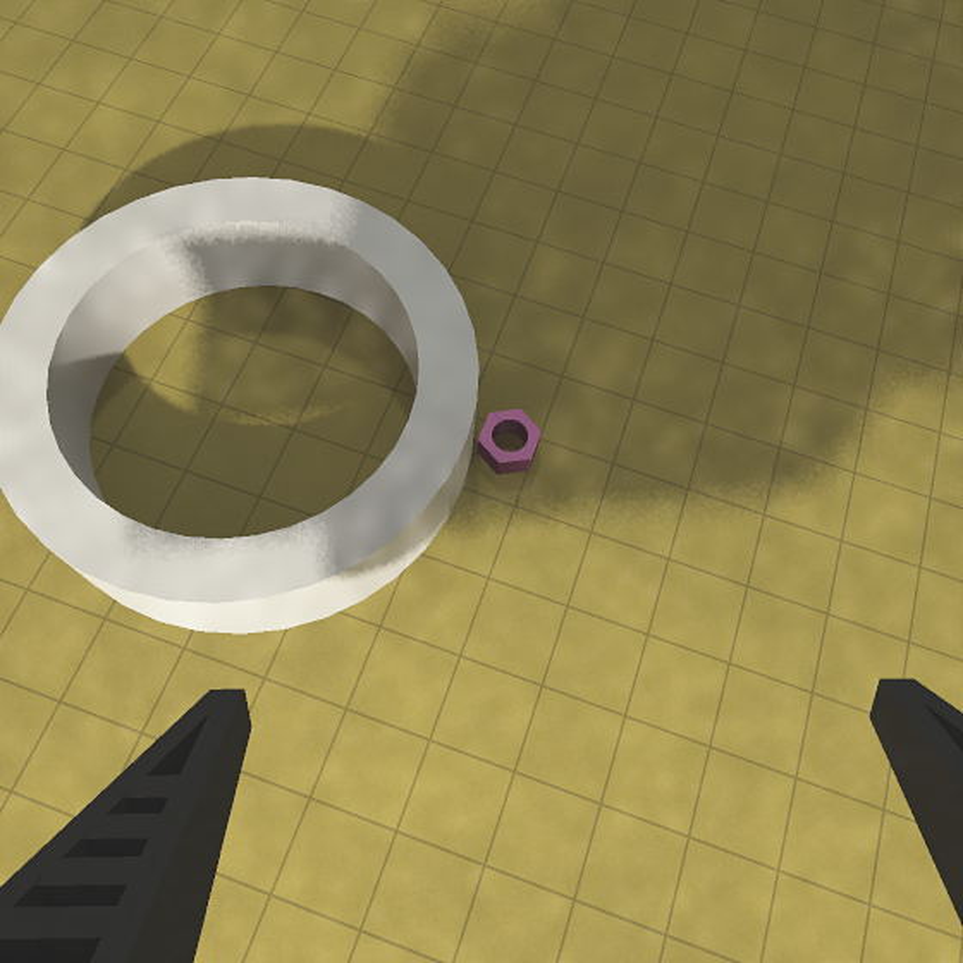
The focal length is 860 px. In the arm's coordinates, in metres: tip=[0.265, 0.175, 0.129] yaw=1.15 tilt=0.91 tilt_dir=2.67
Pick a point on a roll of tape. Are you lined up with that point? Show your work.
Roll of tape: at (179, 269)
Spot straight below the gripper: (518, 753)
Offset right in the image ≈ -0.077 m
Offset up in the image ≈ 0.108 m
Image right, in the arm's axes = (cos(yaw), sin(yaw)) = (cos(1.15), sin(1.15)) = (0.408, 0.913)
Image up, in the arm's axes = (-sin(yaw), cos(yaw)) = (-0.913, 0.408)
Move = offset right × image right + offset up × image up = -0.077 × (0.408, 0.913) + 0.108 × (-0.913, 0.408) = (-0.130, -0.026) m
New position = tip + move = (0.265, 0.175) + (-0.130, -0.026) = (0.135, 0.149) m
Distance to move = √((-0.130)² + (-0.026)²) = 0.133 m
Lined up (within 0.02 m)? 0.133 ≥ 0.02, so no
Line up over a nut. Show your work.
Nut: at (508, 425)
Spot straight below the gripper: (518, 753)
Offset right in the image ≈ 0.000 m
Offset up in the image ≈ 0.072 m
Image right, in the arm's axes = (cos(yaw), sin(yaw)) = (cos(1.15), sin(1.15)) = (0.408, 0.913)
Image up, in the arm's axes = (-sin(yaw), cos(yaw)) = (-0.913, 0.408)
Move = offset right × image right + offset up × image up = 0.000 × (0.408, 0.913) + 0.072 × (-0.913, 0.408) = (-0.066, 0.029) m
New position = tip + move = (0.265, 0.175) + (-0.066, 0.029) = (0.199, 0.204) m
Distance to move = √((-0.066)² + 0.029²) = 0.072 m
Lined up to begin with (within 0.02 m)? 0.072 ≥ 0.02, so no
